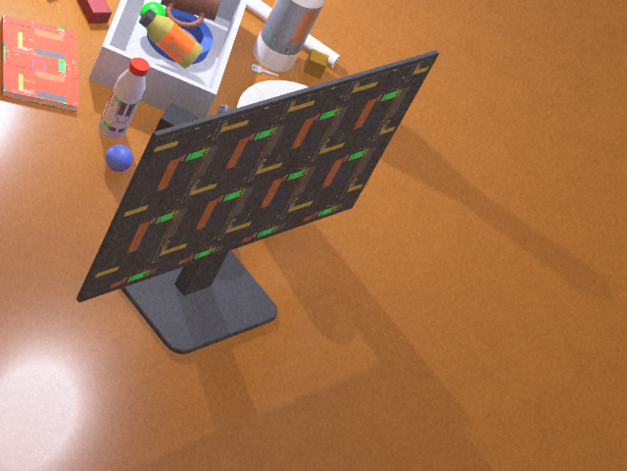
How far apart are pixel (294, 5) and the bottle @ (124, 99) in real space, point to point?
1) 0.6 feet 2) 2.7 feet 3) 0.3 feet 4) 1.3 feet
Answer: 4) 1.3 feet
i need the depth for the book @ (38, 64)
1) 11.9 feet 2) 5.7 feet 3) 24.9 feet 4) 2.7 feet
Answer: 1) 11.9 feet
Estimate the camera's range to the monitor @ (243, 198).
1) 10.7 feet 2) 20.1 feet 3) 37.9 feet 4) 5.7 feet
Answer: 1) 10.7 feet
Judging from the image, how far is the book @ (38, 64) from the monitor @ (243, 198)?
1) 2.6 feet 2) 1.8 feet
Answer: 2) 1.8 feet
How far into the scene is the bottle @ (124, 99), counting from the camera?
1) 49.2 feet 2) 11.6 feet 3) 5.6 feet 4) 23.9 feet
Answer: 2) 11.6 feet
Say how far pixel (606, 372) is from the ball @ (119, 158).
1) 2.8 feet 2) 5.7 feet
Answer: 1) 2.8 feet
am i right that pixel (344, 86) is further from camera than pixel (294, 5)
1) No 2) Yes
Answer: 1) No
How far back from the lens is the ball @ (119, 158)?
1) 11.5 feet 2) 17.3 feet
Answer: 1) 11.5 feet
